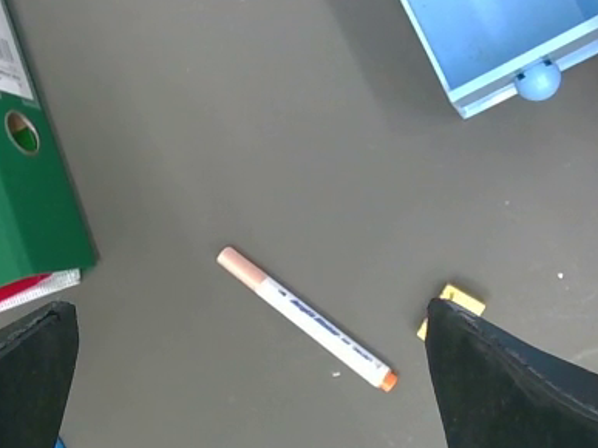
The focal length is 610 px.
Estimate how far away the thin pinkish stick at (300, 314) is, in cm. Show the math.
Physical size ≈ 12.4 cm
Edges: (220, 251), (392, 385)
Size in the image = √((392 - 220)² + (385 - 251)²) = 218 px
Distance = focal length × physical size / size in the image = 610 × 12.4 / 218 = 34.7 cm
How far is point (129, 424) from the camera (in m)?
0.395
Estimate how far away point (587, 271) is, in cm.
30.2
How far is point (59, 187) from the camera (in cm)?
38.1
